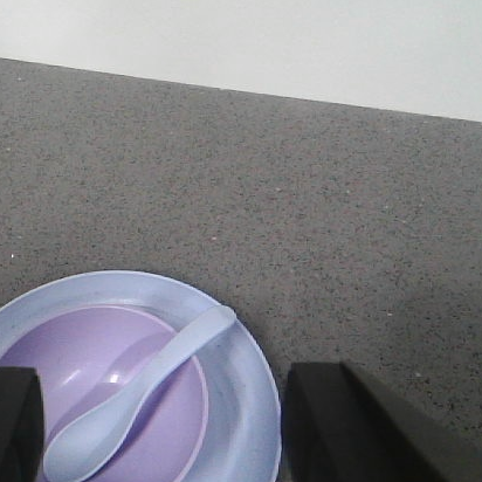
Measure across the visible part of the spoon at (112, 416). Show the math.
Actual span ~ 15.1 cm
Opposite edges: (49, 480), (224, 305)
Span in pixels = sqrt((224 - 49)**2 + (480 - 305)**2) = 247 px
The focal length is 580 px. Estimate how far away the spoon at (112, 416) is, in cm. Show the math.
Distance from the camera = focal length * actual span / span in pixels = 580 * 15.1 / 247 = 35.5 cm
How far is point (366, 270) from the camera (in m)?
0.455
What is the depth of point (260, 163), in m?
0.549
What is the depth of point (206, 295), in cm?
41.4
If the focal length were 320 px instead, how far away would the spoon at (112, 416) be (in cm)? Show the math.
Distance from the camera = focal length * actual span / span in pixels = 320 * 15.1 / 247 = 19.6 cm
